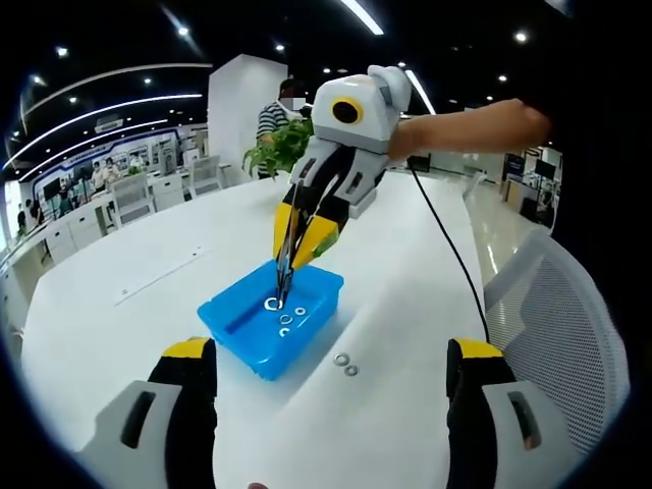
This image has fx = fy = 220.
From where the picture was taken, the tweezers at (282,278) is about 17.3 cm away.
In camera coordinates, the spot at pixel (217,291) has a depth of 33.1 cm.
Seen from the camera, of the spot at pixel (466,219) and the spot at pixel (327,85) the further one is the spot at pixel (466,219).
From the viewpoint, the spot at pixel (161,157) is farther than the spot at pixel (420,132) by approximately 201.9 cm.
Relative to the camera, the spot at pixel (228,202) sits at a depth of 83.2 cm.
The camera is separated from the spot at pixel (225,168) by 261.6 cm.
